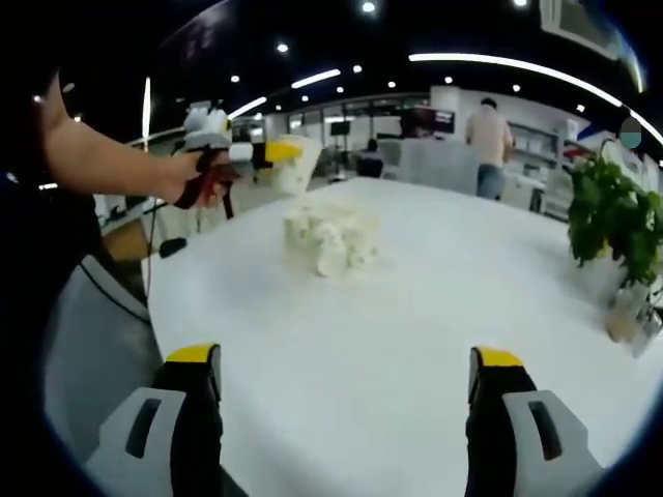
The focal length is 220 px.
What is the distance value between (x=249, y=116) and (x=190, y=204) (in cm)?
656.8

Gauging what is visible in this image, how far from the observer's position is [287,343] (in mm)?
257

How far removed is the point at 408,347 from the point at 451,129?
319.0 centimetres

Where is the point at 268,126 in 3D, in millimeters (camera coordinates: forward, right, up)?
(5262, -2056, 3531)

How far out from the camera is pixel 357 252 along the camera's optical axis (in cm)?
38.5

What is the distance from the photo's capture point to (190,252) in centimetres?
49.5

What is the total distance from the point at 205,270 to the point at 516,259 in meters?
0.715

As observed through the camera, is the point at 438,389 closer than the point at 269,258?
Yes

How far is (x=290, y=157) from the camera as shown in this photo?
0.925 feet

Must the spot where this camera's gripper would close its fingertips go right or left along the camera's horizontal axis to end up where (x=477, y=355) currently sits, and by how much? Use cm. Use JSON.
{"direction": "right", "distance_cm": 5.6}

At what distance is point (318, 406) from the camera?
182 millimetres

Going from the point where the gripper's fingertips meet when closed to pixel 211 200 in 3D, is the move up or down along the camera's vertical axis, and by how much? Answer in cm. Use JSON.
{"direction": "up", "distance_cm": 13.6}

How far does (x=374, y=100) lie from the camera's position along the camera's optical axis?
4759 mm

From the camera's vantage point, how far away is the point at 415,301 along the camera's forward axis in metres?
0.318

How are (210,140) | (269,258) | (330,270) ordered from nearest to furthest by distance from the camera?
(210,140) < (330,270) < (269,258)

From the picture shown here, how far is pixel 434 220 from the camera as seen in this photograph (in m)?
0.622

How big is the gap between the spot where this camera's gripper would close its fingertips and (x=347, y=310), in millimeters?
186

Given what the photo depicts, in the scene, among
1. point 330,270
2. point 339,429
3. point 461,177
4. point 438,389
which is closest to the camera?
point 339,429

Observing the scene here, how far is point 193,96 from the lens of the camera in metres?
3.188

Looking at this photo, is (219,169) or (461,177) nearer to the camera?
(219,169)

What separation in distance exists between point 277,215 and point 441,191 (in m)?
0.790

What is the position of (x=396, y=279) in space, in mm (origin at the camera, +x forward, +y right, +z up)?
(373, 96, -48)

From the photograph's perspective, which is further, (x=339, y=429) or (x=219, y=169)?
(x=219, y=169)

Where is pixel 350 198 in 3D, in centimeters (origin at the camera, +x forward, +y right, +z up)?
(84.7, 3.6, 20.9)

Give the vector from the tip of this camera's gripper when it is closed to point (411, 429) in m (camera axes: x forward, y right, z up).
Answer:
(0.023, 0.056, -0.115)

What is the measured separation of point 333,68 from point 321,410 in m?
5.150

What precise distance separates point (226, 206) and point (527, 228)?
3.853 ft
